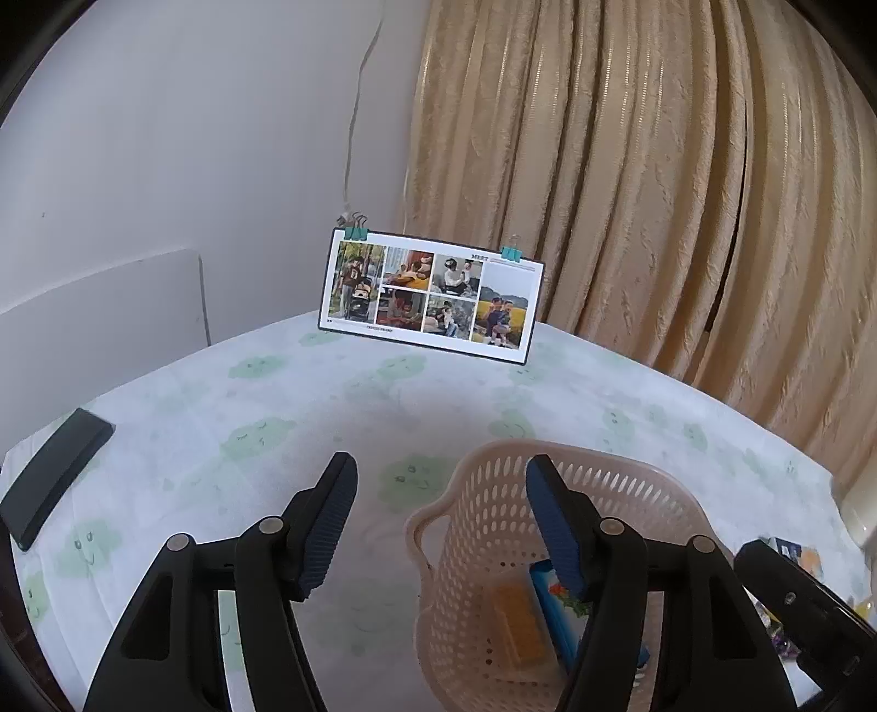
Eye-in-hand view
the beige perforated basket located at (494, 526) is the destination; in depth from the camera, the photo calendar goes closer
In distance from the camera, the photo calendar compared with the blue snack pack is farther.
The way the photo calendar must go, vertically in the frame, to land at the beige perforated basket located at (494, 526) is down.
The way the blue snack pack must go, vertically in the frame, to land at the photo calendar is up.
